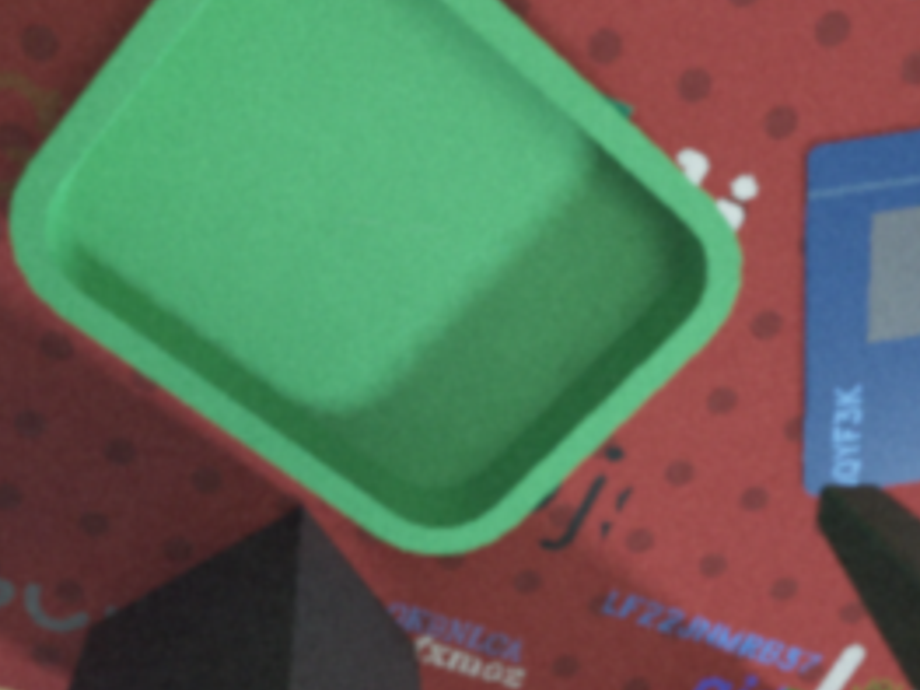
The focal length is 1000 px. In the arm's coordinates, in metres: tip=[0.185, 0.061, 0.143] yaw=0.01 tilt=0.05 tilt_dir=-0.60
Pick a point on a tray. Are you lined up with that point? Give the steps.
Tray: pixel (372, 222)
Going straight down, the gripper lands at: (373, 230)
Gap right in the image ≈ 0.000 m
Gap up in the image ≈ 0.001 m
Image right, in the arm's axes = (cos(yaw), sin(yaw)) = (cos(0.01), sin(0.01)) = (1.000, 0.010)
Image up, in the arm's axes = (-sin(yaw), cos(yaw)) = (-0.010, 1.000)
Move = gap right × image right + gap up × image up = 0.000 × (1.000, 0.010) + 0.001 × (-0.010, 1.000) = (0.000, 0.001) m
Goal = tip + move = (0.185, 0.061) + (0.000, 0.001) = (0.185, 0.062) m
Distance to move = √(0.000² + 0.001²) = 0.001 m
Lined up (within 0.02 m)? 0.001 < 0.02, so yes
